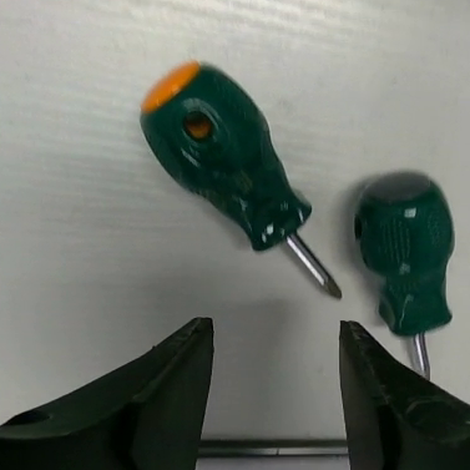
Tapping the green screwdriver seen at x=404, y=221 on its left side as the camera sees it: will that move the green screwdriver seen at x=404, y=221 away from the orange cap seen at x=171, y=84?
Yes
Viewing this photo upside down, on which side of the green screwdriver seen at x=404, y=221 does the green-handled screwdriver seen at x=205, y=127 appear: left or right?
Right
